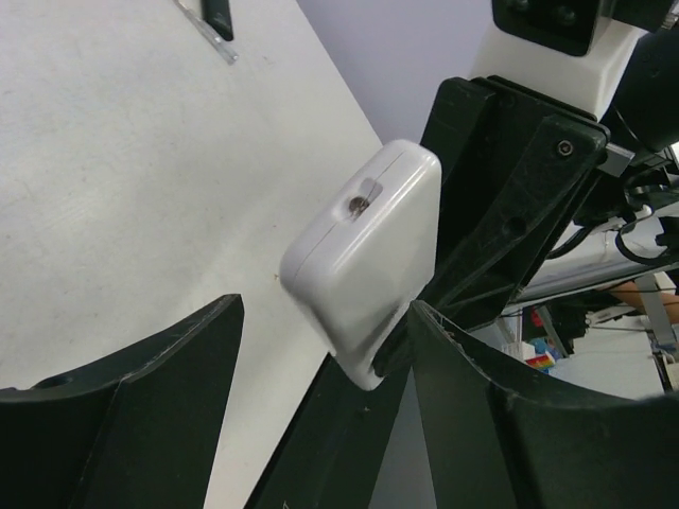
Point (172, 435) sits 9 cm from the camera.
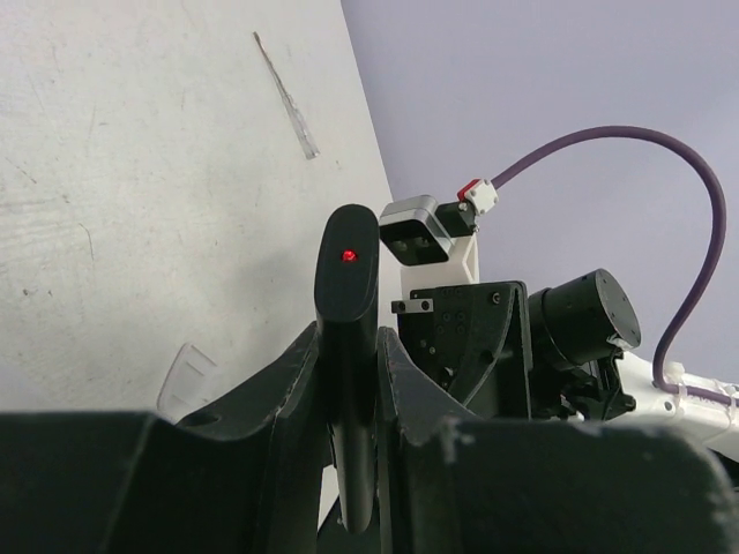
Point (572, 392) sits 34 cm from the camera.
